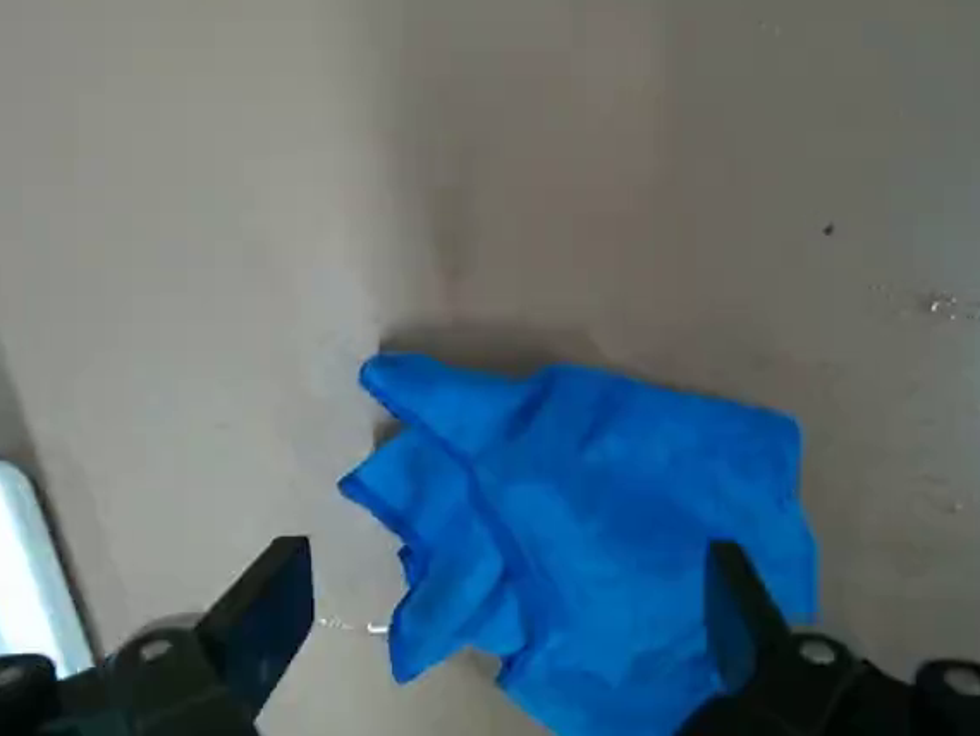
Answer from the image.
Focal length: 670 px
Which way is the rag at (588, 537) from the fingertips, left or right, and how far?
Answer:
20 mm right
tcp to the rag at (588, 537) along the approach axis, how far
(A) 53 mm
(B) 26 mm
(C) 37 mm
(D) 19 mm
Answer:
A
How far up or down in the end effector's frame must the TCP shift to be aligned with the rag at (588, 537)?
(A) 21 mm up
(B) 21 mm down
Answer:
B
